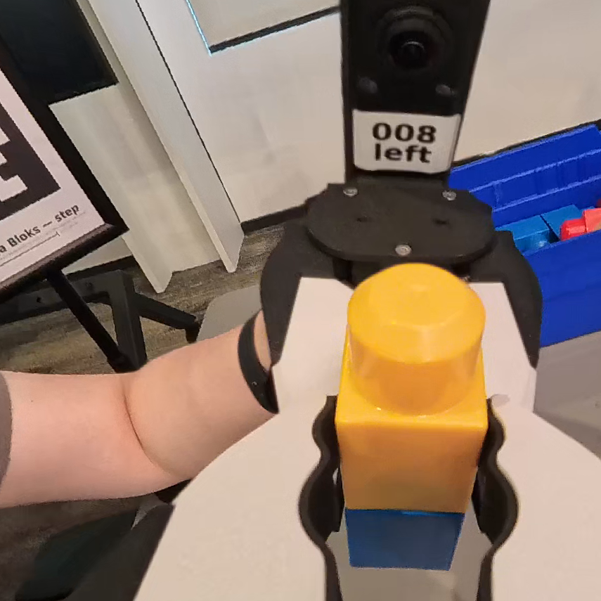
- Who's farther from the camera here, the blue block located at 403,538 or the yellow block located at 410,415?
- The blue block.
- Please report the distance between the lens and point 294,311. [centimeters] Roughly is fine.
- Approx. 20 centimeters.
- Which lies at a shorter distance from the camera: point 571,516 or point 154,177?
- Point 571,516.
